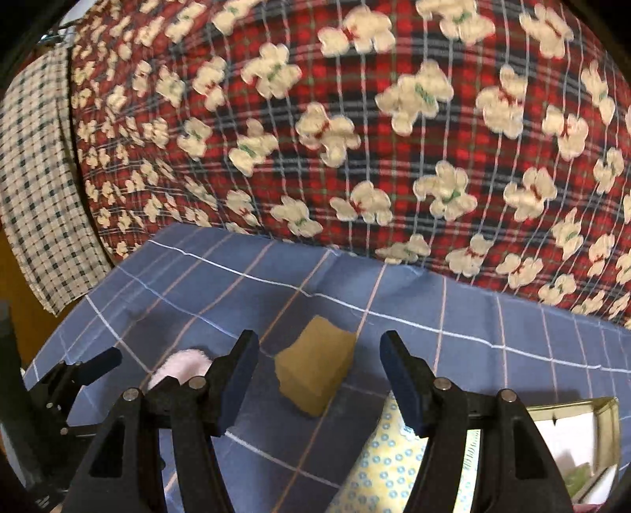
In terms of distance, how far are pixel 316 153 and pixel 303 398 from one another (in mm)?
245

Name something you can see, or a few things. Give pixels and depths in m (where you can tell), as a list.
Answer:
- tan sponge block (313, 369): 0.154 m
- gold-rimmed tray (572, 410)

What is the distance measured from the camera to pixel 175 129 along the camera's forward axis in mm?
283

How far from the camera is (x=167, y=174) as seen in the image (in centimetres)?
37.6

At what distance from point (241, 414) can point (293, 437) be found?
0.164 feet

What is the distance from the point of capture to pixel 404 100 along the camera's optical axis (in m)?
0.179

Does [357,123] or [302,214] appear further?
[302,214]

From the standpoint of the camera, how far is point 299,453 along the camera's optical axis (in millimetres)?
154

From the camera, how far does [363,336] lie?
0.804ft

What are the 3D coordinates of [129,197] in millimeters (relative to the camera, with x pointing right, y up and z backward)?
(-512, 202, -486)

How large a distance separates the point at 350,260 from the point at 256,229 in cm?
16.4

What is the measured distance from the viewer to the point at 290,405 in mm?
188

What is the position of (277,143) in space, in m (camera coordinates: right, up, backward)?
(-0.049, 0.154, -0.258)

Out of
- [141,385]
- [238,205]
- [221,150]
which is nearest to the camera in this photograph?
[141,385]

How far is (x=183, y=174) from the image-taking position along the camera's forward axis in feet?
1.153

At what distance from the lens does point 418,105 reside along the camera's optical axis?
7.00 inches

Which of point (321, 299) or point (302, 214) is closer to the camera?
point (321, 299)

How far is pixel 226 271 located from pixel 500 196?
0.369m
